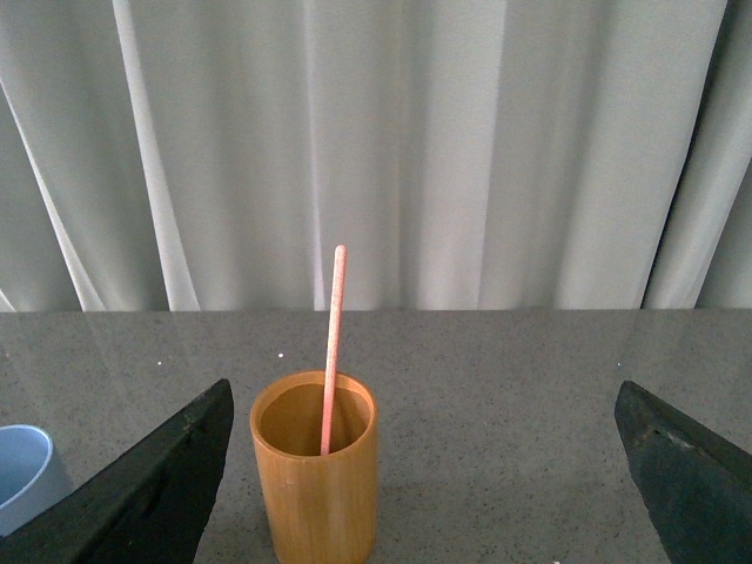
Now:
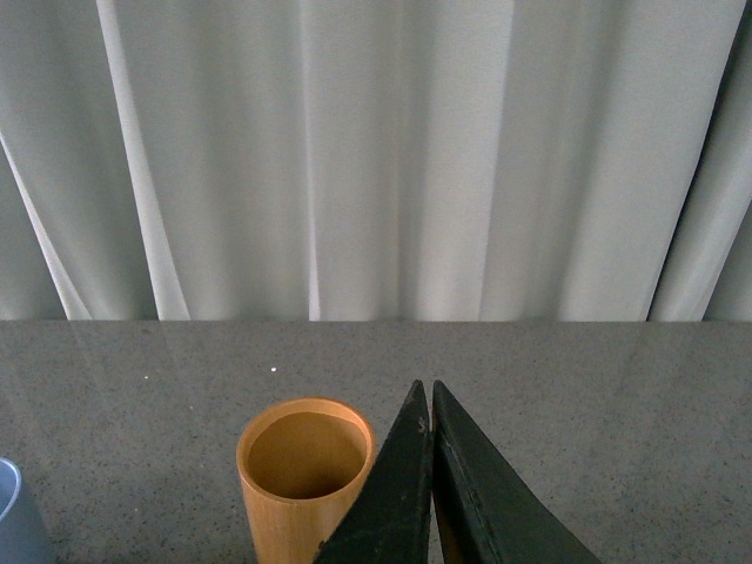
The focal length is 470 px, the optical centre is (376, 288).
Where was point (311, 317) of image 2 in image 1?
[316, 307]
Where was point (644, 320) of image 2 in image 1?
[638, 307]
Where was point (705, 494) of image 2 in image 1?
hidden
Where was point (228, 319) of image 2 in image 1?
[237, 309]
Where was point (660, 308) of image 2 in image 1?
[654, 296]
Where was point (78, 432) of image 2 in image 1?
[96, 414]
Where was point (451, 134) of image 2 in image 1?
[449, 129]
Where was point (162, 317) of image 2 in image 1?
[173, 308]
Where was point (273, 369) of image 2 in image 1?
[280, 355]
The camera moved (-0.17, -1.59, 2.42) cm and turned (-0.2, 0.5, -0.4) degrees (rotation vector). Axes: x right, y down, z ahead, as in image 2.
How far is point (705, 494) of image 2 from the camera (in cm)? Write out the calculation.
In image 1: hidden, so can't triangulate
Depth ≈ 40.2 cm
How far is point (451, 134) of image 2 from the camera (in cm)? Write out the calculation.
In image 1: (449, 129)
Lens distortion: small
Without the rotation = (449, 129) rotated by (0.2, -0.5, 0.4) degrees = (446, 128)
Parallax in y = 128 − 134 = -6 px, too small to triangulate
Depth ≈ 50.6 cm
